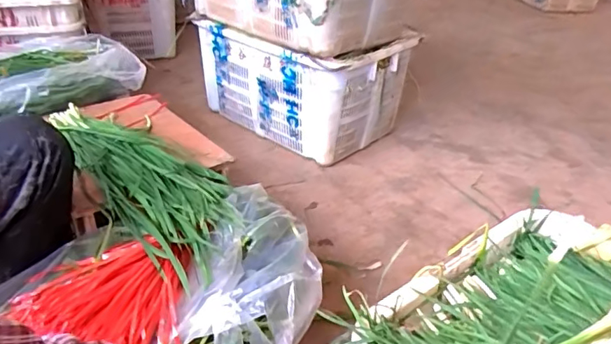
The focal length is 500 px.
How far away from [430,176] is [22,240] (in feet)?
3.834

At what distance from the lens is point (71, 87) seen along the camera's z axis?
47.48 inches

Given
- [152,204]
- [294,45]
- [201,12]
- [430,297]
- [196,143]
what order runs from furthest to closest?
[201,12]
[294,45]
[196,143]
[152,204]
[430,297]

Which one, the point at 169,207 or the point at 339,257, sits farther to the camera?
the point at 339,257

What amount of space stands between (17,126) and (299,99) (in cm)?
88.0

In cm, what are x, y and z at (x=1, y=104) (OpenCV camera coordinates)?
(-68.7, -15.2, 112.3)

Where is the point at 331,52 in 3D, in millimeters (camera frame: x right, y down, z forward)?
(70, -320, 1334)

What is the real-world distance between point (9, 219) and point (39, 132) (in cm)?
14.0

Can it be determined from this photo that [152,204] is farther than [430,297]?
Yes

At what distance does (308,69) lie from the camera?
1387 mm

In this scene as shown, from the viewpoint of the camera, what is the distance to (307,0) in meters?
1.250

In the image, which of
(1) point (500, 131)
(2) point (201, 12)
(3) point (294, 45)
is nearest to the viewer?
(3) point (294, 45)

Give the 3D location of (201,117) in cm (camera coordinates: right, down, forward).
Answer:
(-36.4, -19.1, 173.5)

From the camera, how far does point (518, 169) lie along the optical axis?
5.416 ft

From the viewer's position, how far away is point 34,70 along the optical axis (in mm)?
1151

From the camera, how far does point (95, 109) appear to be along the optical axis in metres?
1.215

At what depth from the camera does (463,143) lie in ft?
5.919

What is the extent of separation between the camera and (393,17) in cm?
147.9

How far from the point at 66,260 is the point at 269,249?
34.5 cm

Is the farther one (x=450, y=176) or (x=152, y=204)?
(x=450, y=176)

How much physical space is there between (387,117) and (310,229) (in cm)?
58.1

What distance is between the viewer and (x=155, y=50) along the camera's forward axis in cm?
203.0

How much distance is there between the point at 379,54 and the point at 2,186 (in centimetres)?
103.2
